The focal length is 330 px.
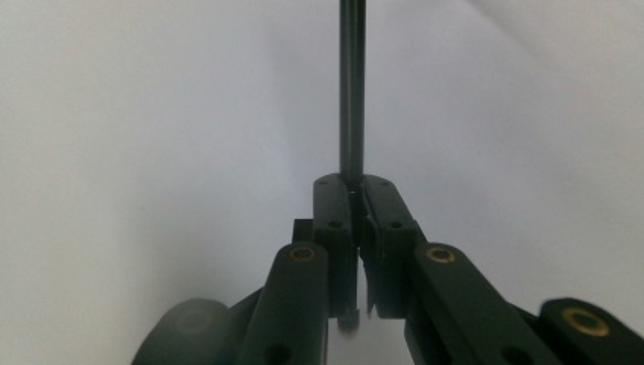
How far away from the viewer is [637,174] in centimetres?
15.1

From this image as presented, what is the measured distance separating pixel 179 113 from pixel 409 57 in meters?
0.125

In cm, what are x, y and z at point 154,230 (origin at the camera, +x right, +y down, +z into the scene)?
(-8.2, 2.4, 16.1)

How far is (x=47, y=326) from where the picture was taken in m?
0.154

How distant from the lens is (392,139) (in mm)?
163

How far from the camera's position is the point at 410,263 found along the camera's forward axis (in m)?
0.069

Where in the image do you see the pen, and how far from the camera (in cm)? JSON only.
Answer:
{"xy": [353, 90], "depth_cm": 8.1}

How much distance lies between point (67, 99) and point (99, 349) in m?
0.131

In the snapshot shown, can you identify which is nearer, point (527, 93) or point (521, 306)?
point (521, 306)

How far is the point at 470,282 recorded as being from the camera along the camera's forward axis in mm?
59

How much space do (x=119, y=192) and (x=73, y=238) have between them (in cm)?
3.1

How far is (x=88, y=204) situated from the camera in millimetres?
167

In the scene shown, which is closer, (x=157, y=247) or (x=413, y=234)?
(x=413, y=234)

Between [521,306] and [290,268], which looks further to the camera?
[521,306]

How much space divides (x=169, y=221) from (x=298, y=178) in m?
0.067

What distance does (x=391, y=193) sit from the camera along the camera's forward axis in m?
0.083

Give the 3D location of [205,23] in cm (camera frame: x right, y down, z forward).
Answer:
(-6.6, -8.9, 18.6)

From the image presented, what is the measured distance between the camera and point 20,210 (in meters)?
0.168
